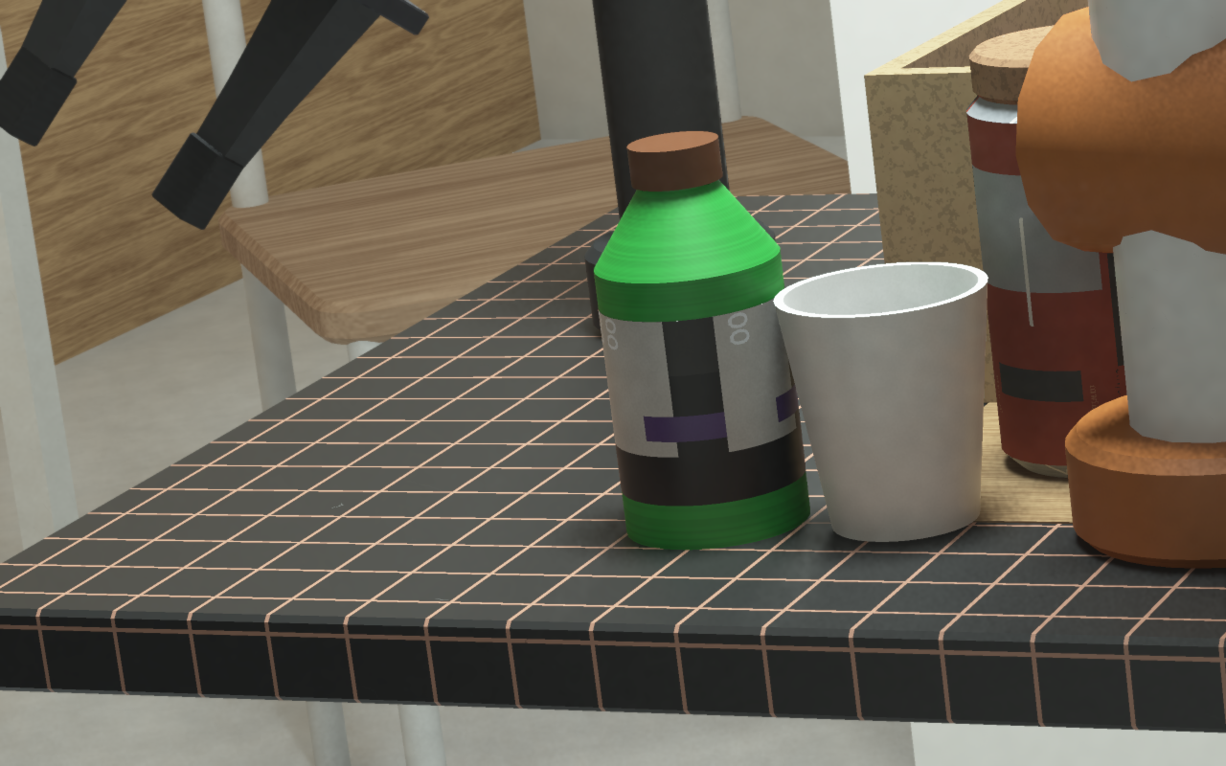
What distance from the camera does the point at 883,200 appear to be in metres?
1.567

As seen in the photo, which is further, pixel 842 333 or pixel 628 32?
pixel 628 32

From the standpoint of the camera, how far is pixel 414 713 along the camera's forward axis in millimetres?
3060

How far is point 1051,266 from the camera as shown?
1441 millimetres

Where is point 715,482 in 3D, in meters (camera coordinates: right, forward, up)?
(0.033, 1.434, -0.032)

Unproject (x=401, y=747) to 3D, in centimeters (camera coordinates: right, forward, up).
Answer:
(-16.8, 350.6, -29.0)

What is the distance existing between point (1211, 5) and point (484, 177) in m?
2.038

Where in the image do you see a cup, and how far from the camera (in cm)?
[892,394], 140.1 cm

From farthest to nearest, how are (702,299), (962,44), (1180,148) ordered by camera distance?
1. (962,44)
2. (702,299)
3. (1180,148)

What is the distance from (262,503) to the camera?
1562mm

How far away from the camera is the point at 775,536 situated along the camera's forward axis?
4.739ft

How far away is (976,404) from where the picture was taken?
1.420 meters

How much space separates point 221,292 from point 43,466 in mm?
1425

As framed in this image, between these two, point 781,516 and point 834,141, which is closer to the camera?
point 781,516

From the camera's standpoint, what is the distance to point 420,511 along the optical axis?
60.06 inches

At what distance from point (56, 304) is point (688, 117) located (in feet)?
10.780

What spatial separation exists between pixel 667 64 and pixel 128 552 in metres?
0.316

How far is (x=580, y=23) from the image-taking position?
5762mm
